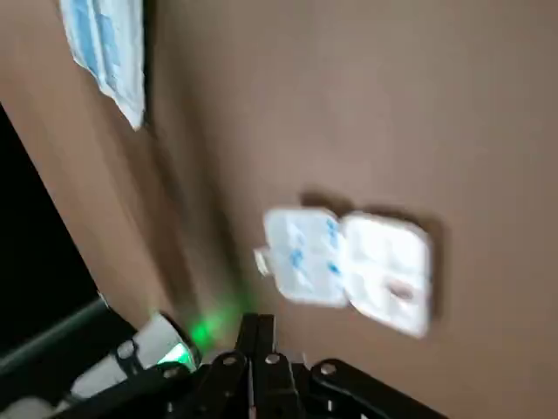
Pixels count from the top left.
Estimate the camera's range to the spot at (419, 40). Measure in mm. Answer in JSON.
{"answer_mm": 217}

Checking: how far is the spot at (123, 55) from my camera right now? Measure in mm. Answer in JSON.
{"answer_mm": 434}

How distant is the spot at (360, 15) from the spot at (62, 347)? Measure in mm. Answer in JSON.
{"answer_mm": 1444}

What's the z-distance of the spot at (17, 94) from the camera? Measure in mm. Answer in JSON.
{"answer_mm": 865}

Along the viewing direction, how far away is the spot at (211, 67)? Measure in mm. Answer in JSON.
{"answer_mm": 355}

